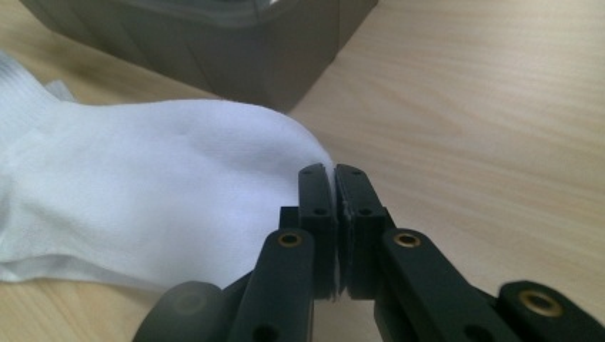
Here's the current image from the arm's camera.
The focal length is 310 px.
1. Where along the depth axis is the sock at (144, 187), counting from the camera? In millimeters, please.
Around 137 mm
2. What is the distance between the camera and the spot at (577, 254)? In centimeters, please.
Around 13.6 cm
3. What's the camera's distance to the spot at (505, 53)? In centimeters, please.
Around 20.5 cm
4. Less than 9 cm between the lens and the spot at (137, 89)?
No
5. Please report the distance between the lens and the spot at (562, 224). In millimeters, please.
Around 143 mm
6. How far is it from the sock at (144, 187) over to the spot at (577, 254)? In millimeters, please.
Around 193 mm
